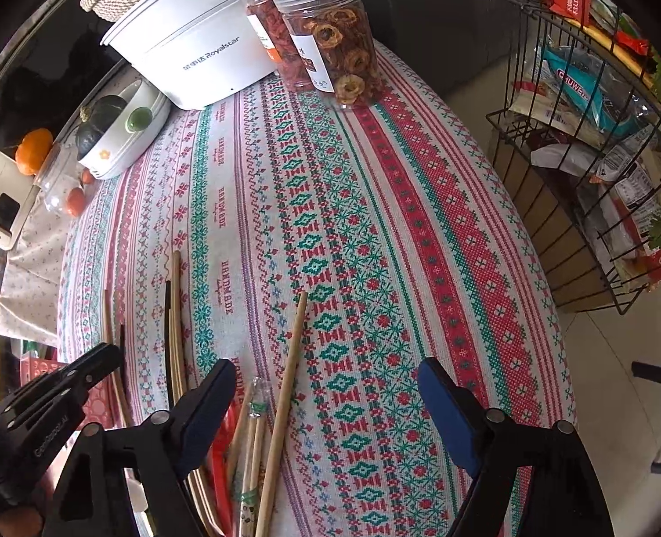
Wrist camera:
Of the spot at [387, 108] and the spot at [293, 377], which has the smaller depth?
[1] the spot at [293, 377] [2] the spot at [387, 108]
1
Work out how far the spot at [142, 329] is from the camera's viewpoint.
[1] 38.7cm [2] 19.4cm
2
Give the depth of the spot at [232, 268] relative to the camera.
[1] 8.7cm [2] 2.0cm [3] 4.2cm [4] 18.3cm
4
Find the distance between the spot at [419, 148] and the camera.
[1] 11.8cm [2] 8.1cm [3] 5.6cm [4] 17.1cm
4
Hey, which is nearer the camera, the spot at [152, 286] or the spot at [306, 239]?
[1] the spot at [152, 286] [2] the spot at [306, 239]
2
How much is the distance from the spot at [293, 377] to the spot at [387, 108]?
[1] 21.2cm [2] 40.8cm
1
